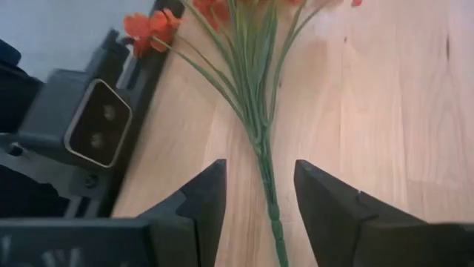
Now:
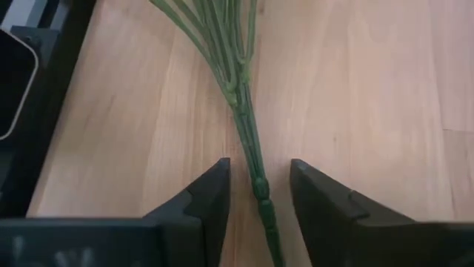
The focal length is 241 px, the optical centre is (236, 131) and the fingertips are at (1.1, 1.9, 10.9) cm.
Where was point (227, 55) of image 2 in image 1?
[255, 119]
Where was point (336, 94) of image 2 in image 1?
[330, 148]
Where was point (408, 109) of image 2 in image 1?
[381, 161]
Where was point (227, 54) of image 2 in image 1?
[255, 119]
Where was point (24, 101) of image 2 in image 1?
[123, 142]
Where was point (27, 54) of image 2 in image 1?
[126, 110]
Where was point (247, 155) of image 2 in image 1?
[267, 190]
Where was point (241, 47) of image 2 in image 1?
[265, 114]
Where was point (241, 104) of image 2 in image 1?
[264, 154]
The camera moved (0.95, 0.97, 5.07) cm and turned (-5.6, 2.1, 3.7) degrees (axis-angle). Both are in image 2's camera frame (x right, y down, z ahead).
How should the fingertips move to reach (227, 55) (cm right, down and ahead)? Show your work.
In image 1: (255, 119)
Lens distortion: small
Without the rotation = (255, 119) rotated by (5.6, -2.1, -3.7) degrees = (245, 94)
Parallax in y = 94 − 55 = 39 px
Pixels from centre = 94 − 131 = -37 px
Depth = (focal length × move down − pixels from centre × move ahead) / parallax = (241 × 0.97 − (-37) × 5.07) / 39 = (233.77 − (-187.59)) / 39 = 421.36 / 39 = 10.8 cm
Right of the camera = (x − centre x) × depth / focal length = (227 − 236) × 10.8 / 241 = -0.4 cm
Down from the camera = (y − centre y) × depth / focal length = (55 − 131) × 10.8 / 241 = -3.4 cm
Offset = (right, down, depth) − fingertips = (-0.4, -3.4, 10.8) − (1.1, 1.9, 10.9) = (-1.5, -5.3, -0.1) cm
Between the fingers? no
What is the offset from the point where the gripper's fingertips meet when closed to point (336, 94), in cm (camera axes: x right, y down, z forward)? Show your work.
In image 1: (330, 148)
Lens distortion: small
Without the rotation = (330, 148) rotated by (5.6, -2.1, -3.7) degrees = (320, 119)
Parallax in y = 119 − 94 = 25 px
Pixels from centre = 119 − 131 = -12 px
Depth = (focal length × move down − pixels from centre × move ahead) / parallax = (241 × 0.97 − (-12) × 5.07) / 25 = (233.77 − (-60.84)) / 25 = 294.61 / 25 = 11.8 cm
Right of the camera = (x − centre x) × depth / focal length = (336 − 236) × 11.8 / 241 = 4.9 cm
Down from the camera = (y − centre y) × depth / focal length = (94 − 131) × 11.8 / 241 = -1.8 cm
Offset = (right, down, depth) − fingertips = (4.9, -1.8, 11.8) − (1.1, 1.9, 10.9) = (3.8, -3.7, 0.9) cm
Between the fingers? no
